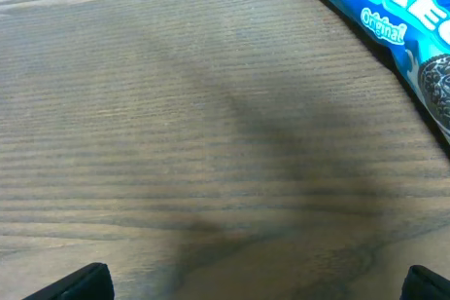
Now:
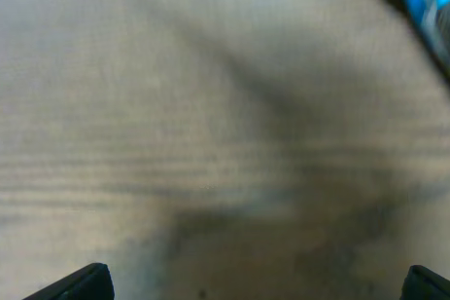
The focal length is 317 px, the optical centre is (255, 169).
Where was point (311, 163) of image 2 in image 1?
[307, 201]
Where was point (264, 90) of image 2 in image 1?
[265, 132]
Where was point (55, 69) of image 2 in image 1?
[70, 108]
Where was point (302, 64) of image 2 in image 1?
[300, 109]
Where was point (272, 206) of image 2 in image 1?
[271, 242]
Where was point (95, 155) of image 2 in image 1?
[105, 189]
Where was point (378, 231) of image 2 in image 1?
[370, 267]
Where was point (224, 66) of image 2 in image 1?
[227, 109]
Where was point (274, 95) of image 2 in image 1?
[274, 137]
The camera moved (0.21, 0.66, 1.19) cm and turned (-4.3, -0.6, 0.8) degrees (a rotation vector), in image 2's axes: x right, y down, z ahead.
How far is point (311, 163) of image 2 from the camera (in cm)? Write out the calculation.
In image 1: (307, 201)
Lens distortion: small
Corrected for the turn = (307, 201) rotated by (4.3, 0.6, -0.8) degrees = (310, 176)
Disparity in y = 176 - 163 = 13 px
Pixels from centre = 176 - 169 = 7 px
Depth = (focal length * move down - pixels from centre * move ahead) / disparity = (317 * 0.66 - 7 * 1.19) / 13 = (209.22 - 8.33) / 13 = 200.89 / 13 = 15.5 cm
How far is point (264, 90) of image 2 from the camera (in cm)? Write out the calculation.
In image 1: (265, 132)
Lens distortion: small
Corrected for the turn = (265, 132) rotated by (4.3, 0.6, -0.8) degrees = (268, 107)
Disparity in y = 107 - 90 = 17 px
Pixels from centre = 107 - 169 = -62 px
Depth = (focal length * move down - pixels from centre * move ahead) / disparity = (317 * 0.66 - (-62) * 1.19) / 17 = (209.22 - (-73.78)) / 17 = 283 / 17 = 16.6 cm
